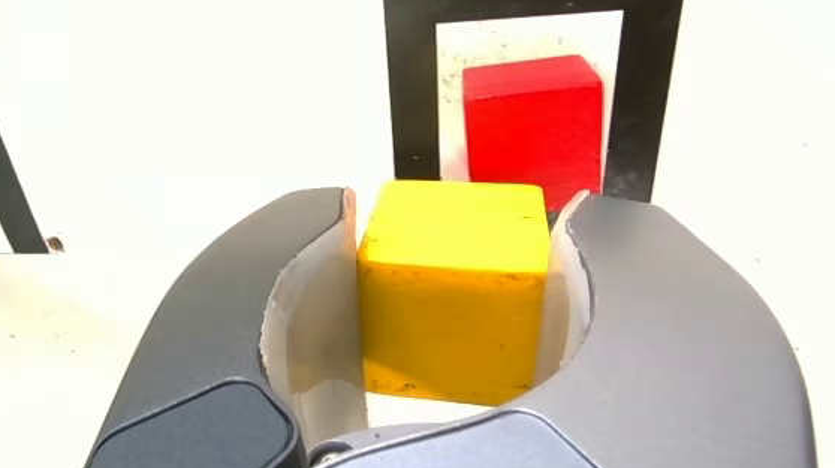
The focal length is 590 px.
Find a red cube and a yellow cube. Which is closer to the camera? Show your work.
Red cube: at (533, 112), depth ≈ 17.1 cm
Yellow cube: at (454, 356), depth ≈ 12.1 cm
Depths: 12.1 < 17.1
Closer: yellow cube
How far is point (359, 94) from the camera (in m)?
0.221
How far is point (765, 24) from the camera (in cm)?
18.8
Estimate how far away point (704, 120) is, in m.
0.206
